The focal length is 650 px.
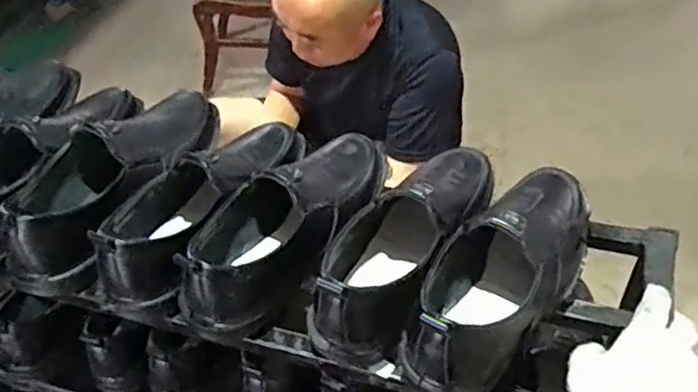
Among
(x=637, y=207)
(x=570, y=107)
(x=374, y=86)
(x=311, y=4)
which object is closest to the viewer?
(x=311, y=4)

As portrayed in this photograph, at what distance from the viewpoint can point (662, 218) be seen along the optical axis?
6.563 feet

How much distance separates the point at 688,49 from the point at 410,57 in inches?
69.18

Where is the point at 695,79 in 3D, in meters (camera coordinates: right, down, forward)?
(1.254, -0.423, 2.357)

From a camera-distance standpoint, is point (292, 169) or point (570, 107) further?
point (570, 107)

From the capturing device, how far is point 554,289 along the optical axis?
1.833 ft

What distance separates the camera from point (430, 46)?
1221 millimetres

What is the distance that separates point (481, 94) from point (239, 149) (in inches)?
72.88

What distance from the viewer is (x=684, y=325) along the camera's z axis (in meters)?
0.543

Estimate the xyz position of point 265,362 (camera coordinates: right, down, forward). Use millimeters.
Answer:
(-92, 183, 716)

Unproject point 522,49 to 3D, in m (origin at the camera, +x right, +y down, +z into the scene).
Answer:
(0.698, -0.592, 2.621)

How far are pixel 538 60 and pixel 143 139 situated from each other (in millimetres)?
2123

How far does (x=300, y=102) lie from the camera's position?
154.3 cm

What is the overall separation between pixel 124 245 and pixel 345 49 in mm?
700

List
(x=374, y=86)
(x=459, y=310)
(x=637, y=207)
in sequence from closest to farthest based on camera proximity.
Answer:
(x=459, y=310), (x=374, y=86), (x=637, y=207)

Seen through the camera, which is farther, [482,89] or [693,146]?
[482,89]

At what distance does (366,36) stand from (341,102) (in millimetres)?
268

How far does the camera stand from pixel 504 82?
2453 millimetres

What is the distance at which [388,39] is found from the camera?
1303 mm

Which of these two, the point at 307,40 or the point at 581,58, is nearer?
the point at 307,40

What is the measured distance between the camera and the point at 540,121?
2290mm

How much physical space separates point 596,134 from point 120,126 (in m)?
1.862

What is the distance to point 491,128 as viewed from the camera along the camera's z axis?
90.08 inches
